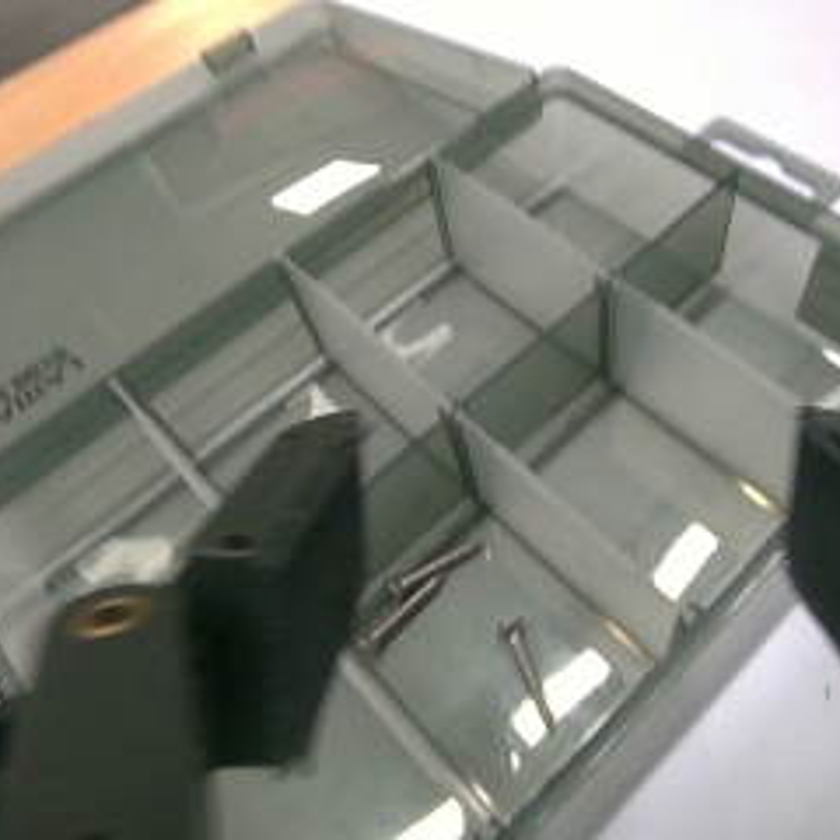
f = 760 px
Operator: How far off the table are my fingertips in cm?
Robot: approx. 7.1 cm
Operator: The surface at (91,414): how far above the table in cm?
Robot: approx. 3.6 cm
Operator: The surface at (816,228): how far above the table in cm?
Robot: approx. 3.4 cm
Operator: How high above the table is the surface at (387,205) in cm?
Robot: approx. 3.4 cm
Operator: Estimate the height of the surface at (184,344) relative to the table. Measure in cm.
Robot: approx. 3.7 cm
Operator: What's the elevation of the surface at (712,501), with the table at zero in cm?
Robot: approx. 0.0 cm
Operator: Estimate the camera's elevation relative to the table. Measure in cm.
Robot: approx. 17.3 cm
